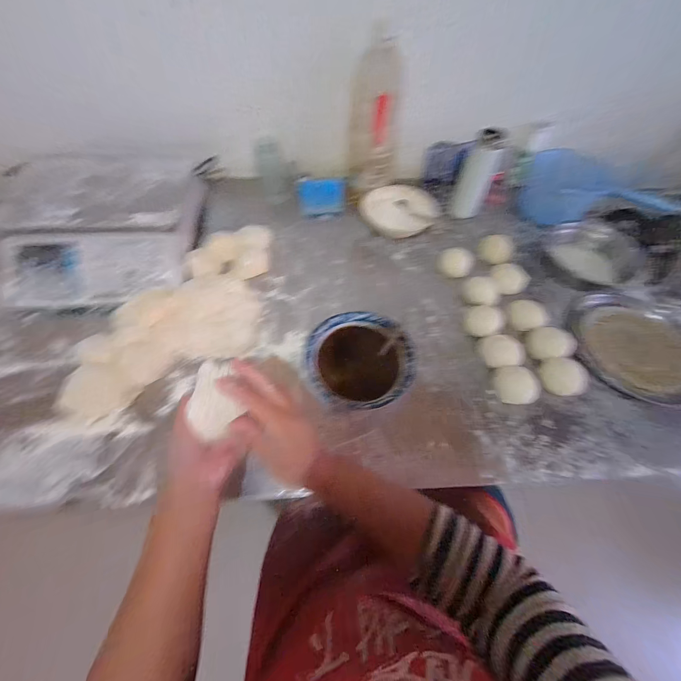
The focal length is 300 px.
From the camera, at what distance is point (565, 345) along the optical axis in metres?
0.526

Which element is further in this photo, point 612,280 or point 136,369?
point 612,280

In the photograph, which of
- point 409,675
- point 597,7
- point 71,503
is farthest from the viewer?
point 597,7

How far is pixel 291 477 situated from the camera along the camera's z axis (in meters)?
0.298

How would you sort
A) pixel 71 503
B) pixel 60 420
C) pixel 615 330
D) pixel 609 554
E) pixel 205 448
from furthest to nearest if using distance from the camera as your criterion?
pixel 609 554
pixel 615 330
pixel 60 420
pixel 71 503
pixel 205 448

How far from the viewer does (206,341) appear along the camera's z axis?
535 mm

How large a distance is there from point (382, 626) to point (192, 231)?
0.719m

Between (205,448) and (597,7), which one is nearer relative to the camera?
(205,448)

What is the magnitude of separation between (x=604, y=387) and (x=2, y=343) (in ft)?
3.457

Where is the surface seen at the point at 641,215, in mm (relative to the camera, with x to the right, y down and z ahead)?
(724, -302, 718)

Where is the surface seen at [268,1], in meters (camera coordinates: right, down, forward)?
(-0.145, -0.685, 0.605)

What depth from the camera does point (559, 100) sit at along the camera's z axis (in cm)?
75.9

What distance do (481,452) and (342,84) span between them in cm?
82.2

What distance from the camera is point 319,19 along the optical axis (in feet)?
2.015

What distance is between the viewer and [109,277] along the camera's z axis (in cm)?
56.0

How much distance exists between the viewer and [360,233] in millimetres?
709

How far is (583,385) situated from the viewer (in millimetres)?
496

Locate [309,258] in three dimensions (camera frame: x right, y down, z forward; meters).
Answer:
(-0.067, -0.179, 0.645)

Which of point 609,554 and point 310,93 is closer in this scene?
point 310,93

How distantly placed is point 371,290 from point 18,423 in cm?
62.3

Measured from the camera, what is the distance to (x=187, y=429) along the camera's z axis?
0.312 metres

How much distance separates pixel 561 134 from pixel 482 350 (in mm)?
675

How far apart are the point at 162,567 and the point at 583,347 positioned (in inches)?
27.92
